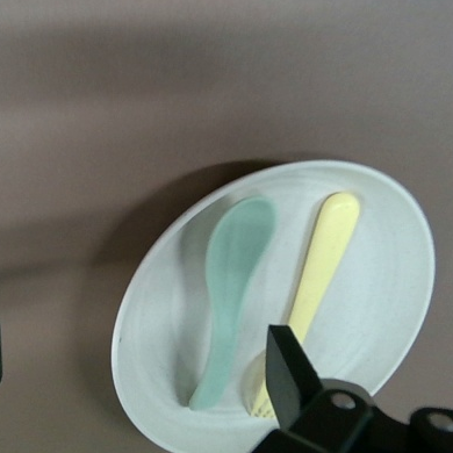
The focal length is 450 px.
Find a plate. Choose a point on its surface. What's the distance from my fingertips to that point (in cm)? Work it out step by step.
Where the fingertips would meet: pixel (134, 350), depth ~ 16.4 cm
Plate: pixel (369, 317), depth ~ 29.5 cm
Forward = object depth - fingertip depth = 29.5 - 16.4 = 13.1 cm
Right of the fingertips ~ 14.7 cm
Down from the fingertips ~ 2.8 cm
Straight-line distance = sqrt(forward**2 + right**2 + down**2) = sqrt(13.1**2 + 14.7**2 + 2.8**2) = 19.9 cm
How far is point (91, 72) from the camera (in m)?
0.201
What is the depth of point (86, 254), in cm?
23.0
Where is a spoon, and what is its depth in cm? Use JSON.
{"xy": [243, 232], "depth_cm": 22.8}
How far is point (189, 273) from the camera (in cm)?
25.1
